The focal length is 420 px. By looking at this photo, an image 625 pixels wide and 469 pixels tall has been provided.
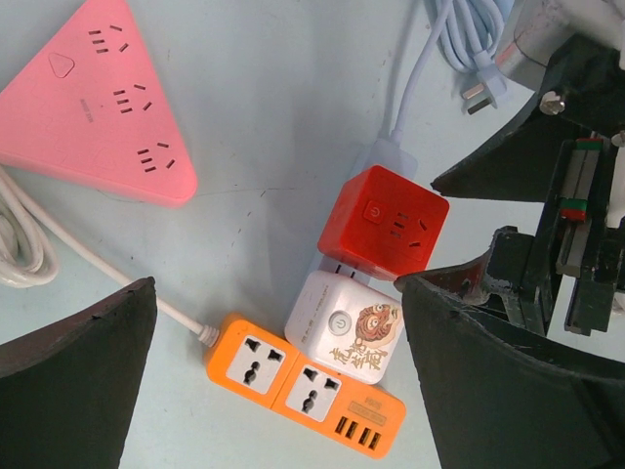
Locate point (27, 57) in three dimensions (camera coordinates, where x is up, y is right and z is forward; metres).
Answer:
(0.127, -0.203, 0.284)

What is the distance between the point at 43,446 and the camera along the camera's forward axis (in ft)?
0.247

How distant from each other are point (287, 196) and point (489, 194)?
0.502ft

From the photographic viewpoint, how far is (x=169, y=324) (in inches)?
12.24

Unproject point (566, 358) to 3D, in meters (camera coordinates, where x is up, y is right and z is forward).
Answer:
(-0.023, 0.047, 0.081)

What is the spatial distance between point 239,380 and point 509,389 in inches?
9.54

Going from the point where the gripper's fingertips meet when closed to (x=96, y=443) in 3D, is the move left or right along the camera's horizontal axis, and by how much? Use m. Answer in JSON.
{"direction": "left", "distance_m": 0.040}

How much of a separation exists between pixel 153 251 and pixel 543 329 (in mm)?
253

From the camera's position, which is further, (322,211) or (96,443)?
(322,211)

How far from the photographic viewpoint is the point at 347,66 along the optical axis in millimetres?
358

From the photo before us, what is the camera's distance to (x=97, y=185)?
0.886ft

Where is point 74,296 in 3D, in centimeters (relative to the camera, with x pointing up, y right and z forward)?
(-4.5, -17.2, 29.0)

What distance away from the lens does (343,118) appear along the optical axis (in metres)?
0.356

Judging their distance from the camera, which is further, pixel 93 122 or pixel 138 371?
pixel 93 122

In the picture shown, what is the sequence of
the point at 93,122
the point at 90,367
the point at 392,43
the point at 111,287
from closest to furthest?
1. the point at 90,367
2. the point at 93,122
3. the point at 111,287
4. the point at 392,43

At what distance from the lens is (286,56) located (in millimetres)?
342

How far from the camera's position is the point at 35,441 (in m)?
0.073

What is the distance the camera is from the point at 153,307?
14.3cm

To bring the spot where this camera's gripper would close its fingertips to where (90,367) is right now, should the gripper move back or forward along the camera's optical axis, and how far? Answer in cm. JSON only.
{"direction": "back", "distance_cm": 5.5}

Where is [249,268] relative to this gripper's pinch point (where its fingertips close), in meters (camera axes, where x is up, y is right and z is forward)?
(-0.007, -0.038, 0.181)

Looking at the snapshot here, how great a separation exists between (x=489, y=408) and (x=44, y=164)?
0.883 ft

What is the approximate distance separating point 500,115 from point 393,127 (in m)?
0.113

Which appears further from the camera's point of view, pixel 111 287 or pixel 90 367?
pixel 111 287

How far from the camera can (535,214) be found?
0.416 metres

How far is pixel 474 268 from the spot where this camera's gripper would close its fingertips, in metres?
0.085

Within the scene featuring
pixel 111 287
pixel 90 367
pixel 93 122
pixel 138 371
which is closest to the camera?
pixel 90 367

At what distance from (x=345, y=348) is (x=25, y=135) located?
23.5 cm
